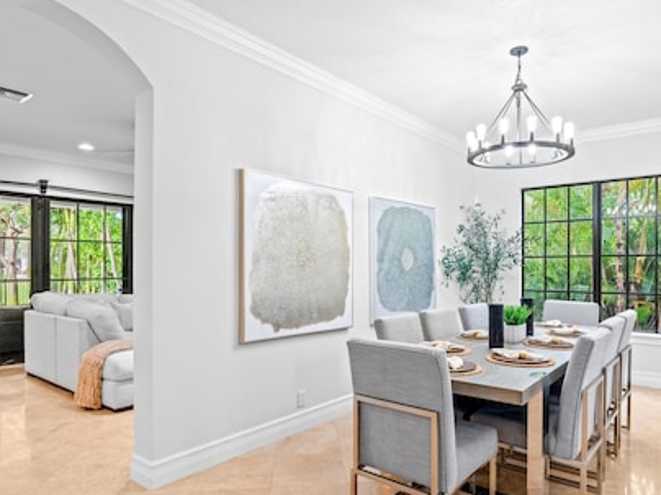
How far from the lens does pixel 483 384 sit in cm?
208

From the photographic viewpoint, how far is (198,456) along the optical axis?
294cm

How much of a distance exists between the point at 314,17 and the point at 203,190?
123cm

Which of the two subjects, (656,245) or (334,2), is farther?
(656,245)

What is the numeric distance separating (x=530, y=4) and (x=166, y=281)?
101 inches

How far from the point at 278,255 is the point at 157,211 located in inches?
35.4

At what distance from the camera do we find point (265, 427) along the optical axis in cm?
334

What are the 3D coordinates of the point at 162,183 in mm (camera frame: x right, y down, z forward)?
(-932, -353, 2833)

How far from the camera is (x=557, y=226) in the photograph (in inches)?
214

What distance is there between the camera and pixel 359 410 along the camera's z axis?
220cm

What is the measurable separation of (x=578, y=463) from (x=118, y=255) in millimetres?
6644

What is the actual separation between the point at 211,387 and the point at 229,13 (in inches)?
88.7

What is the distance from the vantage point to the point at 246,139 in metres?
3.30

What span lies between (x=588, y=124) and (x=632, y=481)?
360 cm

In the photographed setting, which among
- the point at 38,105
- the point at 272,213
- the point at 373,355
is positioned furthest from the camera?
the point at 38,105

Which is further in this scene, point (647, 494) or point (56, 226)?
point (56, 226)

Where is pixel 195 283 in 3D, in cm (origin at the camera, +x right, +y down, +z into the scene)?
(-80, 22, 298)

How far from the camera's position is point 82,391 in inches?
169

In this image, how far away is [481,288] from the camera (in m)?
5.55

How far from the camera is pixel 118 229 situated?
7.30 m

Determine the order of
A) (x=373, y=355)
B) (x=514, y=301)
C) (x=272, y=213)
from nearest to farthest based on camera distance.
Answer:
(x=373, y=355) < (x=272, y=213) < (x=514, y=301)

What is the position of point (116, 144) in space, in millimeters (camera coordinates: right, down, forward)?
(-2544, -1227, 6116)
